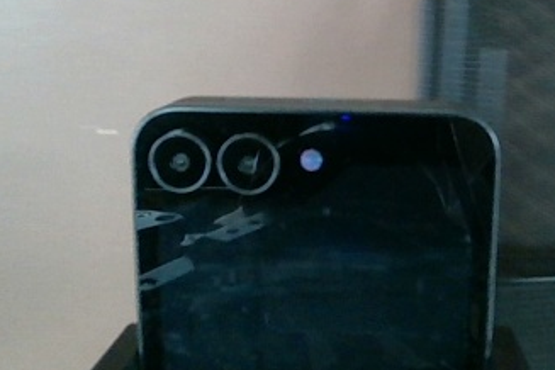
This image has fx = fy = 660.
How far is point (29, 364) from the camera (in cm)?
35.3
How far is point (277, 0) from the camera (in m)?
0.367
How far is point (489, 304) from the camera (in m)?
0.133
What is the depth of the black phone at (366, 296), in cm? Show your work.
True span ≈ 7.2 cm
Edge pixels: (138, 292), (493, 299)
Span in the image = √((493 − 138)² + (299 − 292)²) = 355 px
Depth = focal length × true span ÷ span in the image = 660 × 7.2 ÷ 355 = 13.4 cm
